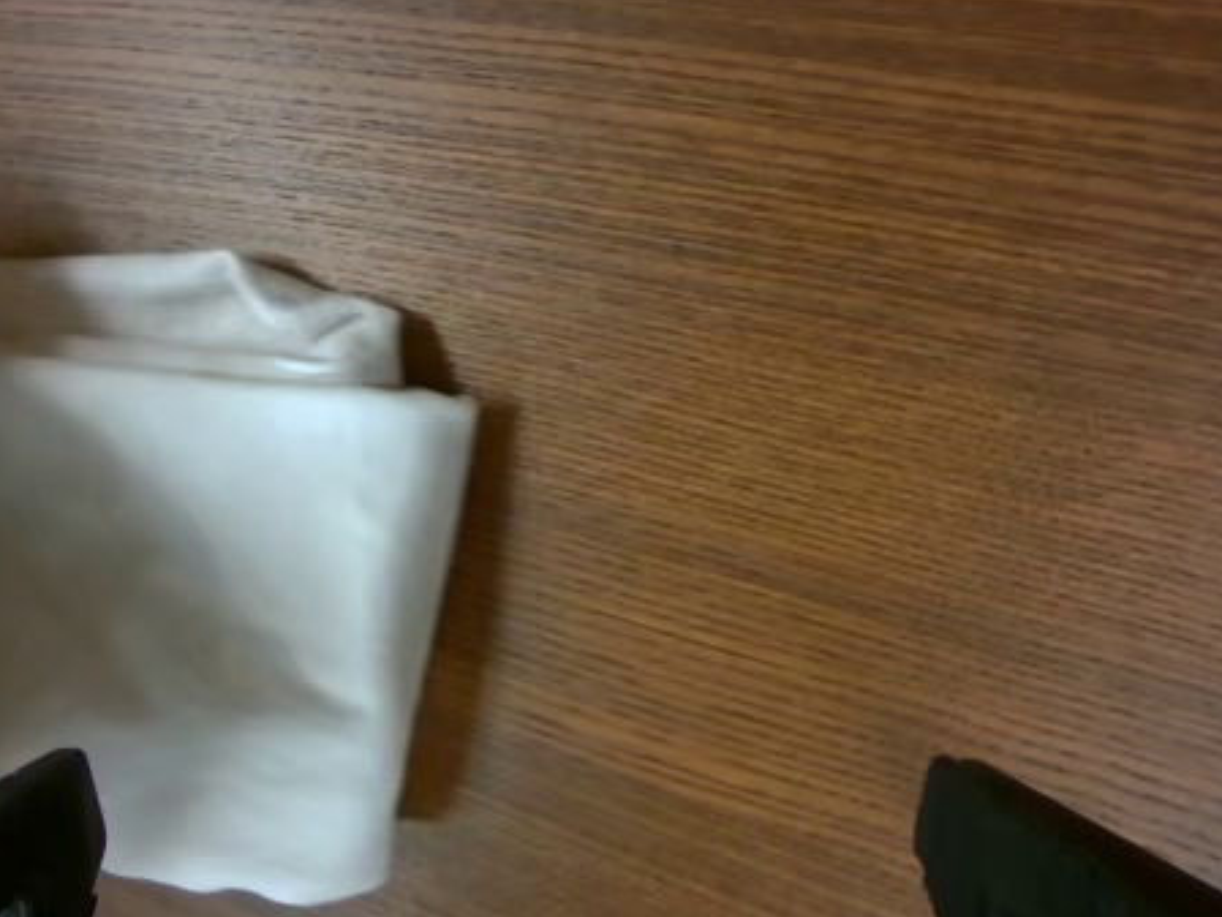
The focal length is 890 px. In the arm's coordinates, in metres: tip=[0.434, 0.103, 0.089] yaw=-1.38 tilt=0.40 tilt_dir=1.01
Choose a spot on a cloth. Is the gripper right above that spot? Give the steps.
Cloth: at (151, 474)
Going straight down, the gripper lands at: (668, 567)
Error right in the image ≈ -0.121 m
Error up in the image ≈ 0.016 m
Image right, in the arm's axes = (cos(yaw), sin(yaw)) = (cos(-1.38), sin(-1.38)) = (0.190, -0.982)
Image up, in the arm's axes = (-sin(yaw), cos(yaw)) = (0.982, 0.190)
Move = error right × image right + error up × image up = -0.121 × (0.190, -0.982) + 0.016 × (0.982, 0.190) = (-0.007, 0.122) m
Goal = tip + move = (0.434, 0.103) + (-0.007, 0.122) = (0.427, 0.225) m
Distance to move = √((-0.007)² + 0.122²) = 0.122 m
Lined up (within 0.02 m)? 0.122 ≥ 0.02, so no
